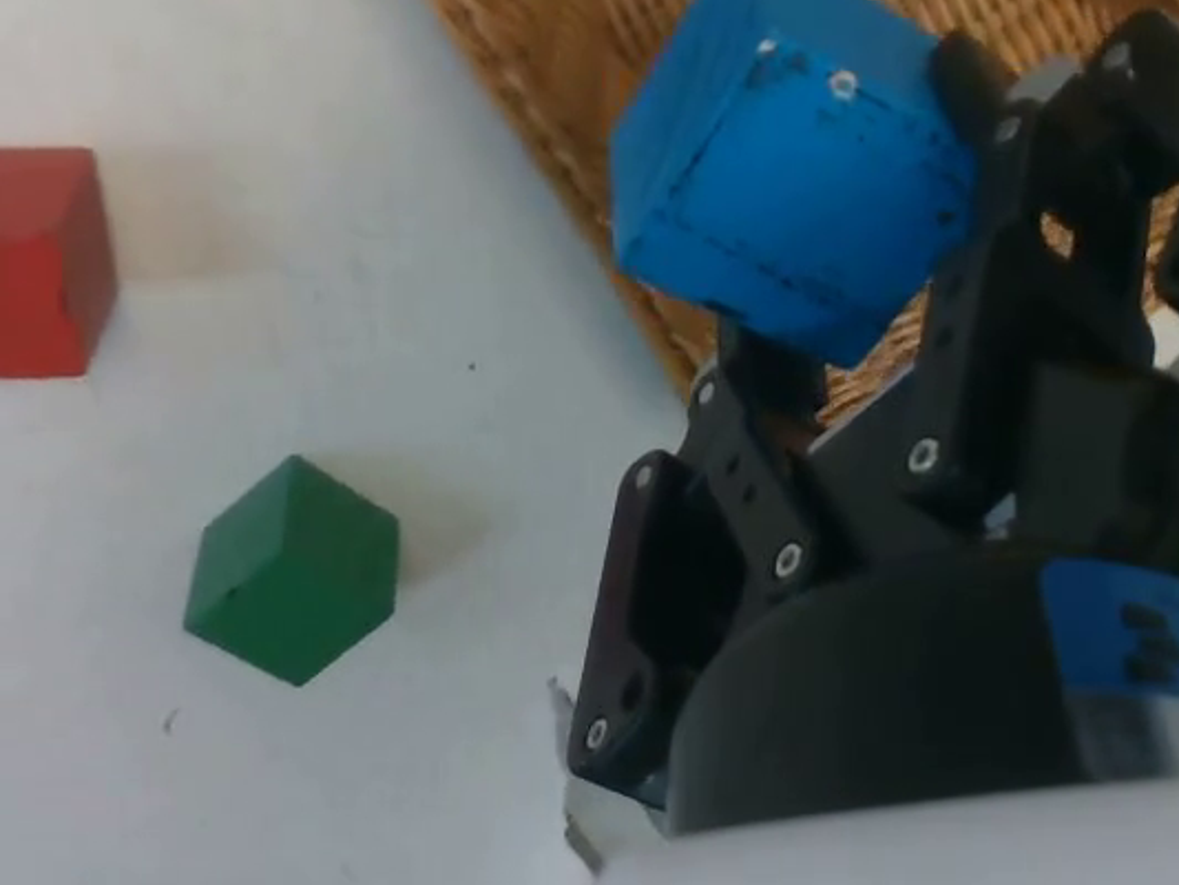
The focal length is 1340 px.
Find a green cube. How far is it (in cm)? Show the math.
Position in the image: (297, 563)
Edge pixels: (244, 658), (350, 490)
Apparent size = sqrt((350 - 244)**2 + (658 - 490)**2) = 199 px
Physical size ~ 6.7 cm
Depth = focal length * physical size / apparent size = 1340 * 6.7 / 199 = 45.1 cm
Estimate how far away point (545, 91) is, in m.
0.345
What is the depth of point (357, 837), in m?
0.617
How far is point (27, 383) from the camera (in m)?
0.447
